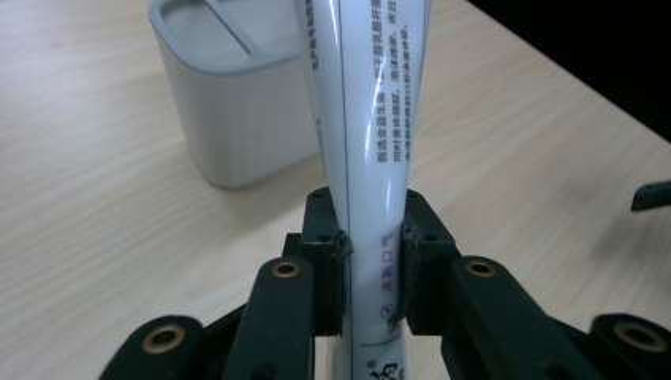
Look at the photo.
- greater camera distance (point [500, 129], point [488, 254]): point [500, 129]
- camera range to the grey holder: 7.8 inches
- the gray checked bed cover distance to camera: gray checked bed cover not visible
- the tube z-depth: 3.2 inches
